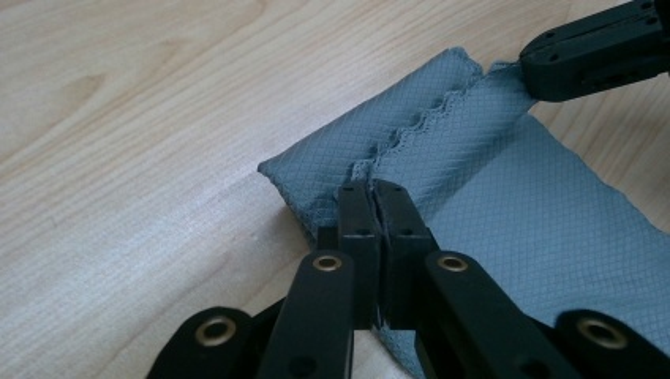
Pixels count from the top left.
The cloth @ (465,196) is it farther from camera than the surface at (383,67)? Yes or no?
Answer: no
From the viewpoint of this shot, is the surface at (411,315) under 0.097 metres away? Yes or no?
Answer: yes
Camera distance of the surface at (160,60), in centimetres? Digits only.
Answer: 14.8
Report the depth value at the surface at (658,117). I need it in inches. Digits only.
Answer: 7.2
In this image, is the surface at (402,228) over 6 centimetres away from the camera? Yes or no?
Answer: yes
